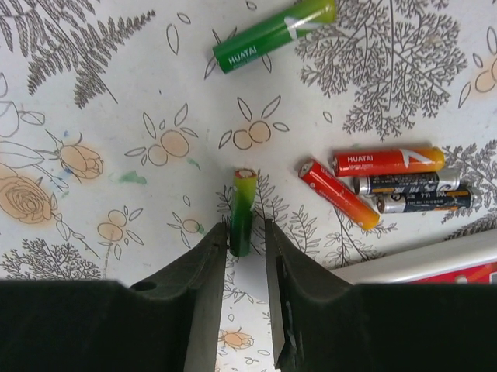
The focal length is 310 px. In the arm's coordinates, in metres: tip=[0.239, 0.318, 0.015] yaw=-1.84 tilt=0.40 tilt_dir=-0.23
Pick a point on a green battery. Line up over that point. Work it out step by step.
Green battery: at (287, 26)
Going straight down, the gripper lands at: (245, 228)
Offset right in the picture ≈ 0.014 m
Offset up in the picture ≈ 0.088 m
Picture right, in the arm's axes = (cos(yaw), sin(yaw)) = (cos(-1.84), sin(-1.84)) = (-0.266, -0.964)
Picture up, in the arm's axes = (-sin(yaw), cos(yaw)) = (0.964, -0.266)
Move = offset right × picture right + offset up × picture up = 0.014 × (-0.266, -0.964) + 0.088 × (0.964, -0.266) = (0.081, -0.037) m
Target = tip + move = (0.239, 0.318) + (0.081, -0.037) = (0.320, 0.281) m
Length of the move = √(0.081² + (-0.037)²) = 0.089 m
Lined up already (within 0.02 m)? 0.089 ≥ 0.02, so no
